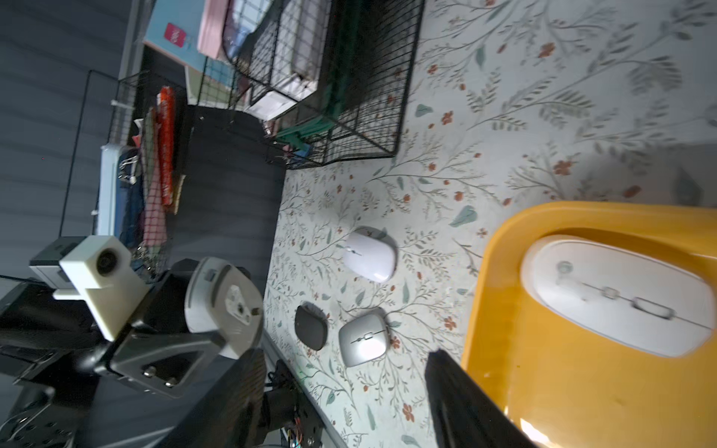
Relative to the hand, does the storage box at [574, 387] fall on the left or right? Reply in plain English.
The side of the gripper that the storage box at [574, 387] is on is the right.

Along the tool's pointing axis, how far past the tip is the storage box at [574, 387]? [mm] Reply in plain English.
Only counting the approach direction, the storage box at [574, 387] is forward of the fingertip plane by 59 mm.

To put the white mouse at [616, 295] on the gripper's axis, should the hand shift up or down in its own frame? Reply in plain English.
In the tool frame, the vertical direction toward the white mouse at [616, 295] is down.

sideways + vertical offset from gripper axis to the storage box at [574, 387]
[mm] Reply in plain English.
The alignment correction needed for the storage box at [574, 387] in the gripper's frame is 176 mm to the right and 109 mm down.

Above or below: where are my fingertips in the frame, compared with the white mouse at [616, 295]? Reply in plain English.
In the frame, the fingertips are below the white mouse at [616, 295].

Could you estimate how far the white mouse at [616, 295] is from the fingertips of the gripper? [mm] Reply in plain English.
The gap between the jaw tips and the white mouse at [616, 295] is about 192 mm.

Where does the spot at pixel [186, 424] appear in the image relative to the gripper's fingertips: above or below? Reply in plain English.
The spot at pixel [186, 424] appears below the gripper's fingertips in the image.

